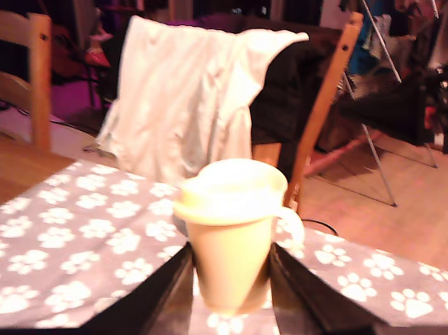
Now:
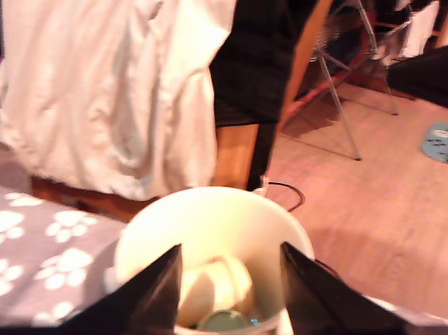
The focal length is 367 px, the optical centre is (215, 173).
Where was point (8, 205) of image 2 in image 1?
[128, 177]
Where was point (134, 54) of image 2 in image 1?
[204, 97]
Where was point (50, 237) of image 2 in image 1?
[153, 194]
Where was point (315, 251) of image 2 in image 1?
hidden
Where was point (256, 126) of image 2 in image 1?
[279, 145]
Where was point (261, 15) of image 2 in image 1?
[280, 76]
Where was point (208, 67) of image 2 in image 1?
[249, 106]
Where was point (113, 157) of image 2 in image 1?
[181, 165]
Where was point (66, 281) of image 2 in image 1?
[163, 212]
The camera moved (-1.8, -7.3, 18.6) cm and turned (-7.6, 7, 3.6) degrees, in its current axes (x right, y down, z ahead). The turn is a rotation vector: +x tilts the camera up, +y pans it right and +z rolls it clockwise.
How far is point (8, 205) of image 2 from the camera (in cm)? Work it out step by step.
Same point in image 1: (128, 177)
Lens distortion: small
Corrected for the turn = (128, 177) rotated by (7.6, -7, -3.6) degrees = (77, 134)
Disparity in y = 134 − 205 = -71 px
Pixels from centre = 134 − 173 = -39 px
Depth = (focal length × move down − pixels from centre × move ahead) ÷ disparity = (367 × (-7.3) − (-39) × 18.6) ÷ (-71) = (-2679.1 − (-725.4)) ÷ (-71) = -1953.7 ÷ (-71) = 27.5 cm
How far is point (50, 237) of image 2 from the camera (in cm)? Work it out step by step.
Same point in image 1: (153, 194)
Lens distortion: small
Corrected for the turn = (153, 194) rotated by (7.6, -7, -3.6) degrees = (106, 151)
Disparity in y = 151 − 237 = -86 px
Pixels from centre = 151 − 173 = -22 px
Depth = (focal length × move down − pixels from centre × move ahead) ÷ disparity = (367 × (-7.3) − (-22) × 18.6) ÷ (-86) = (-2679.1 − (-409.2)) ÷ (-86) = -2269.9 ÷ (-86) = 26.4 cm
